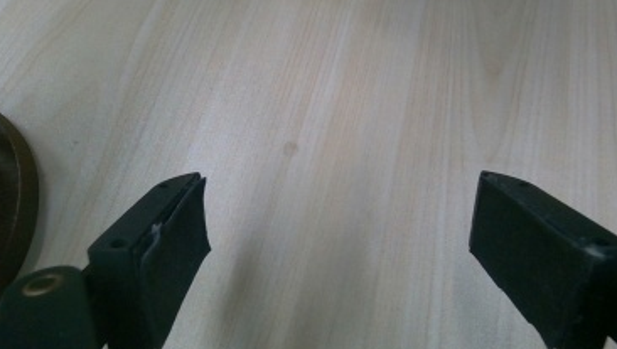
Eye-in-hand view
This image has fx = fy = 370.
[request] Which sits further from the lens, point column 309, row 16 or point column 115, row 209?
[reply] point column 309, row 16
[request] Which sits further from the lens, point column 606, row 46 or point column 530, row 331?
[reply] point column 606, row 46
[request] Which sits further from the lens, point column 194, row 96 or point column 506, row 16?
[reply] point column 506, row 16
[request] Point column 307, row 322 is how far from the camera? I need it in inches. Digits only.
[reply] 5.0
